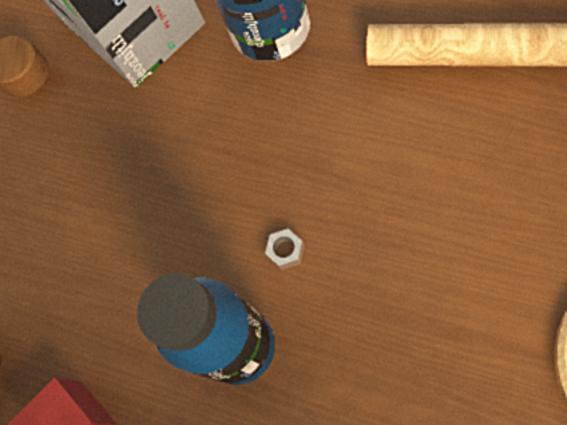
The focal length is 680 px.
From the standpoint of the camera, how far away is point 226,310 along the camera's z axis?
298 mm

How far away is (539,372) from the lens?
354 mm

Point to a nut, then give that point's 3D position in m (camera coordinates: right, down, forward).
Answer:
(281,238), at (-0.001, 0.015, 0.393)

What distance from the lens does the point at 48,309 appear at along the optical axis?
0.412 meters

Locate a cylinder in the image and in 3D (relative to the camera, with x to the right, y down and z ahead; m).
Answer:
(16,66), at (-0.175, -0.096, 0.445)

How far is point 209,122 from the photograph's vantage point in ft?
1.420

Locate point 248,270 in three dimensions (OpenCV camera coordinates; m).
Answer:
(-0.021, 0.034, 0.398)

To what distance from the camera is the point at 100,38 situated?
39.4 cm

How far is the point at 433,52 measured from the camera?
0.398 m

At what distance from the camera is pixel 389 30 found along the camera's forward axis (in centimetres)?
40.3

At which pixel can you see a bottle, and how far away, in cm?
(206, 329), 27.9 cm

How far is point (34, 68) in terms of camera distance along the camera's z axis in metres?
0.448
